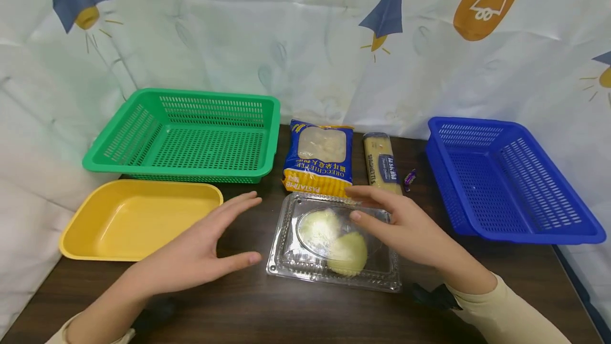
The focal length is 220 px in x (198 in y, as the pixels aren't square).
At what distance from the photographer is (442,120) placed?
22.28 inches

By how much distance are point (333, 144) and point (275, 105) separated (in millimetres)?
179

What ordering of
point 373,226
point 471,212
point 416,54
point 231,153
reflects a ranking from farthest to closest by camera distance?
point 231,153, point 416,54, point 471,212, point 373,226

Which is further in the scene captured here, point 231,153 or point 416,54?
point 231,153

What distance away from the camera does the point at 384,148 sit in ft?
1.971

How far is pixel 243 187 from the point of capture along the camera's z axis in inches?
20.63

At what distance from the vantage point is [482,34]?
0.398m

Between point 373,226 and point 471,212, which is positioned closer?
point 373,226

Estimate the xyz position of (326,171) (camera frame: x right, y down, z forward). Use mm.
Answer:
(28, -1, 516)

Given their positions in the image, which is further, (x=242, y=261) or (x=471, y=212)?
(x=471, y=212)

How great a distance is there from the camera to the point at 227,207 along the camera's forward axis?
314 millimetres

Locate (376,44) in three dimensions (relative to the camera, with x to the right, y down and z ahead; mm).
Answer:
(120, -275, 430)

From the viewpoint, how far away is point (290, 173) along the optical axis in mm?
499

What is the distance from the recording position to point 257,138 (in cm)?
61.4

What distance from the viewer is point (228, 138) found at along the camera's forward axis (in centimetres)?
60.0

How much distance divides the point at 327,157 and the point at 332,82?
0.209 metres

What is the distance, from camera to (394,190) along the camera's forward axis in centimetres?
52.7

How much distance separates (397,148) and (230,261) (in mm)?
582

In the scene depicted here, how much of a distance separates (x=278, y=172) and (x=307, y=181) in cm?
10.4

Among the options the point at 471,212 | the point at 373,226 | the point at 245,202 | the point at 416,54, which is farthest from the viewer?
the point at 416,54

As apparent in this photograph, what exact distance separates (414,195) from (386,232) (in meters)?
0.320

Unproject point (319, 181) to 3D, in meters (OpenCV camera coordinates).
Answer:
(0.012, 0.024, 0.501)

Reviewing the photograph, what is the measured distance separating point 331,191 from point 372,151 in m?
0.180
